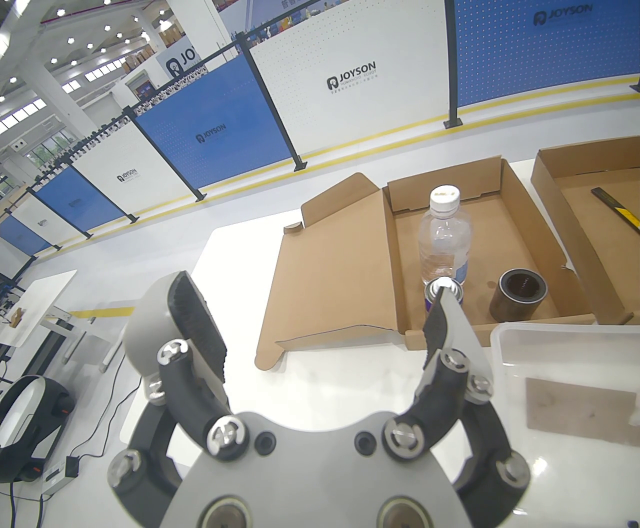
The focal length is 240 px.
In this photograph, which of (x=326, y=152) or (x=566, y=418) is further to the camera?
(x=326, y=152)

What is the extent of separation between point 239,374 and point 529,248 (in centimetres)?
53.8

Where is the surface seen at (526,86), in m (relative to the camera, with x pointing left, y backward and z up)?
(-1.684, -1.725, 1.499)

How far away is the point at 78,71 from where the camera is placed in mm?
3193

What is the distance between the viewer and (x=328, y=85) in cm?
197.4

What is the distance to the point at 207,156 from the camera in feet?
8.881

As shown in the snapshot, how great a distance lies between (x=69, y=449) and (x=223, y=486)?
229.3cm

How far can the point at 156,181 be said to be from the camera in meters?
3.136

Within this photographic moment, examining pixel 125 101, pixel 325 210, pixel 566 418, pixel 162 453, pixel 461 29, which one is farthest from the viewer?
pixel 125 101

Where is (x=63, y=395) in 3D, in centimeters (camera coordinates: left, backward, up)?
(179.8, -155.9, -86.6)

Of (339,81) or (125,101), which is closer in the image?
(339,81)

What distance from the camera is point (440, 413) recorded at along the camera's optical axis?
67 mm

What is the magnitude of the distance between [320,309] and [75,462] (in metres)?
1.958

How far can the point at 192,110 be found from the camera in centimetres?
229.1

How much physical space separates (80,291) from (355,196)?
3.999 m

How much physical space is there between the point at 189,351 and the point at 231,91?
107.98 inches

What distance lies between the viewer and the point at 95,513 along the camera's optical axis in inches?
41.26

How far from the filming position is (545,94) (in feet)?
5.714

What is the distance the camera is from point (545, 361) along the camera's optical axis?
284 mm

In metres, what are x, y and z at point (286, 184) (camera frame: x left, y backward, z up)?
(0.295, -2.461, 0.922)

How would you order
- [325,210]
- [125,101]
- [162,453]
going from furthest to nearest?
1. [125,101]
2. [325,210]
3. [162,453]

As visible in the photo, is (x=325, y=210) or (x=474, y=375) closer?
(x=474, y=375)

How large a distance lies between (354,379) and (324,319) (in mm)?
102
